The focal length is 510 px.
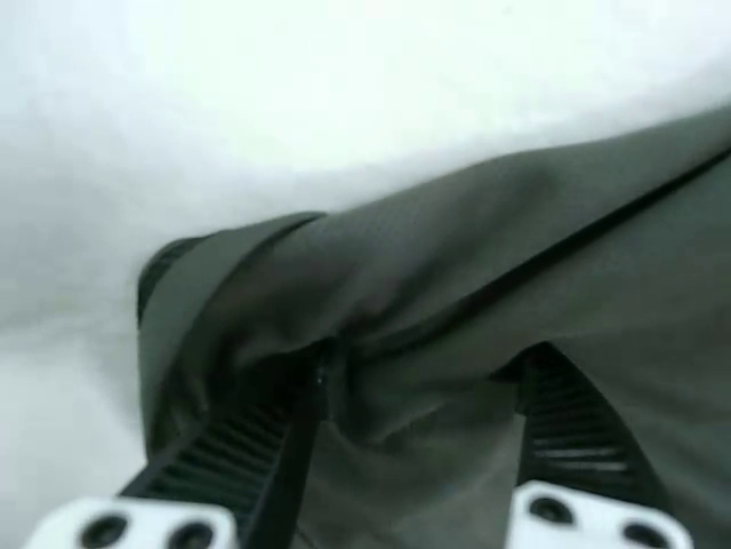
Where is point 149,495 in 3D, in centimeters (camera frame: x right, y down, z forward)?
(-3.3, 3.4, 8.0)

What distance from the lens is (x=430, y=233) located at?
0.104m

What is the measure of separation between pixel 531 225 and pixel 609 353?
1.67 inches

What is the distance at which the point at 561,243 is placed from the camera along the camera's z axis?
0.110 metres

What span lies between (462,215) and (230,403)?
0.193 ft

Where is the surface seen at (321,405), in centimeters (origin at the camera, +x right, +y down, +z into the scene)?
(-1.0, 3.0, 11.8)

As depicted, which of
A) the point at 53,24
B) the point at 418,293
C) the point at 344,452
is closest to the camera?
the point at 53,24

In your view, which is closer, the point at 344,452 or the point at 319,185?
the point at 319,185

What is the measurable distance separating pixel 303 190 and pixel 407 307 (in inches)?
1.39

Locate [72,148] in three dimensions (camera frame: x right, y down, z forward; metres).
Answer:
(-0.053, -0.023, 0.094)

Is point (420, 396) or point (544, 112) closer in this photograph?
point (544, 112)

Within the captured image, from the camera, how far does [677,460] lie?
0.140 metres

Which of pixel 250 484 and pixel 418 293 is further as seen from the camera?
pixel 418 293

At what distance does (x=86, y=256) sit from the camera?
0.104 meters

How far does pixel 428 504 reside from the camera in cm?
14.7

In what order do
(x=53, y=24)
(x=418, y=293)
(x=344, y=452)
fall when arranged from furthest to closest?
(x=344, y=452), (x=418, y=293), (x=53, y=24)

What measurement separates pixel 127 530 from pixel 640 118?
0.109m

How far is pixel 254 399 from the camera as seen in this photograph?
0.340ft

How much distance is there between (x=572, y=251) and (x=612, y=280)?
10 millimetres

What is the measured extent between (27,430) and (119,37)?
0.095 meters

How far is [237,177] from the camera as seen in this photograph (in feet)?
0.323

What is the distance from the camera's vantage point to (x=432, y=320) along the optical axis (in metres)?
0.119

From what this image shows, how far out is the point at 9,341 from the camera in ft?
0.364
